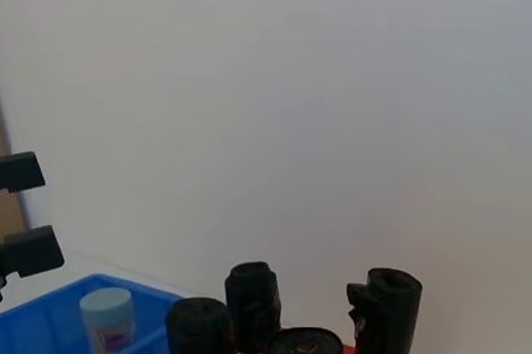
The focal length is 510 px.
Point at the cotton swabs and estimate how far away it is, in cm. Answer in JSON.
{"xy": [106, 320], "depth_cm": 50.7}
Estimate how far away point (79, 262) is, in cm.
80.6
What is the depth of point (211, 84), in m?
0.570
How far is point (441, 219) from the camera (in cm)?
47.9
